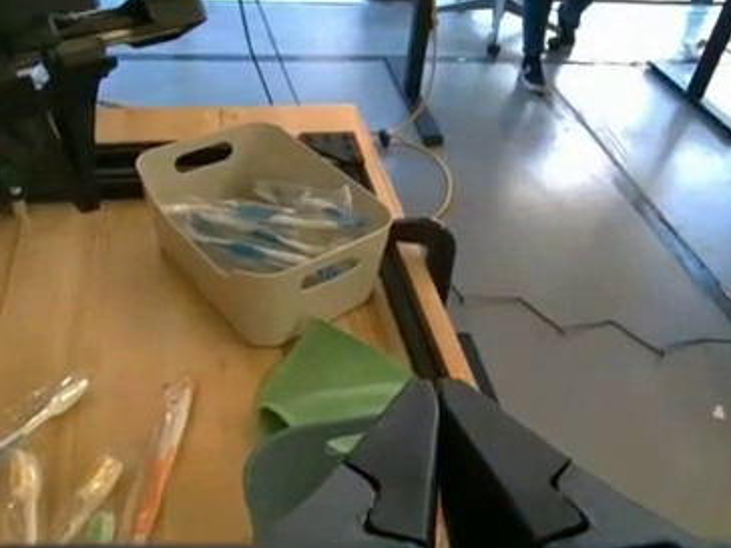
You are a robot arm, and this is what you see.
Figure out whether the point at (189, 7) or the point at (376, 139) is nearer the camera.

The point at (189, 7).

Could you estimate how far the point at (486, 233) is from the camera in m?

2.08 metres.

Check whether the distance from the camera to the point at (83, 502) exceeds 0.3 metres. Return a boolean.

True

Give the depth of the point at (689, 73) relative to the camera. Measure in m.

3.17 metres.

